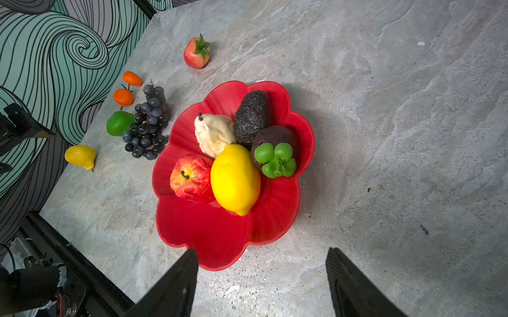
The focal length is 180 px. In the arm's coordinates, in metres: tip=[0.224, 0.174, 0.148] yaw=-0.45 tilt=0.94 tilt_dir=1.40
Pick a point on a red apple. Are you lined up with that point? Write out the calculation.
Red apple: at (189, 180)
Going straight down, the gripper lands at: (302, 250)
Error right in the image ~ -0.131 m
Error up in the image ~ 0.079 m
Image right, in the arm's axes = (cos(yaw), sin(yaw)) = (cos(-0.45), sin(-0.45)) = (0.900, -0.435)
Image up, in the arm's axes = (-sin(yaw), cos(yaw)) = (0.435, 0.900)
Move = error right * image right + error up * image up = -0.131 * (0.900, -0.435) + 0.079 * (0.435, 0.900) = (-0.084, 0.128) m
Target = tip + move = (0.224, 0.174) + (-0.084, 0.128) = (0.140, 0.302) m
Length of the move = sqrt((-0.084)**2 + 0.128**2) = 0.153 m
Lined up (within 0.02 m)? 0.153 >= 0.02, so no
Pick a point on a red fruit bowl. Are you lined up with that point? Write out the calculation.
Red fruit bowl: at (205, 228)
Going straight down, the gripper lands at: (302, 250)
Error right in the image ~ -0.131 m
Error up in the image ~ 0.025 m
Image right, in the arm's axes = (cos(yaw), sin(yaw)) = (cos(-0.45), sin(-0.45)) = (0.900, -0.435)
Image up, in the arm's axes = (-sin(yaw), cos(yaw)) = (0.435, 0.900)
Move = error right * image right + error up * image up = -0.131 * (0.900, -0.435) + 0.025 * (0.435, 0.900) = (-0.107, 0.079) m
Target = tip + move = (0.224, 0.174) + (-0.107, 0.079) = (0.117, 0.253) m
Length of the move = sqrt((-0.107)**2 + 0.079**2) = 0.133 m
Lined up (within 0.02 m)? 0.133 >= 0.02, so no
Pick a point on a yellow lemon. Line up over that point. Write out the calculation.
Yellow lemon: at (235, 180)
Going straight down, the gripper lands at: (302, 250)
Error right in the image ~ -0.066 m
Error up in the image ~ 0.074 m
Image right, in the arm's axes = (cos(yaw), sin(yaw)) = (cos(-0.45), sin(-0.45)) = (0.900, -0.435)
Image up, in the arm's axes = (-sin(yaw), cos(yaw)) = (0.435, 0.900)
Move = error right * image right + error up * image up = -0.066 * (0.900, -0.435) + 0.074 * (0.435, 0.900) = (-0.027, 0.095) m
Target = tip + move = (0.224, 0.174) + (-0.027, 0.095) = (0.197, 0.269) m
Length of the move = sqrt((-0.027)**2 + 0.095**2) = 0.099 m
Lined up before moving (within 0.02 m)? 0.099 >= 0.02, so no
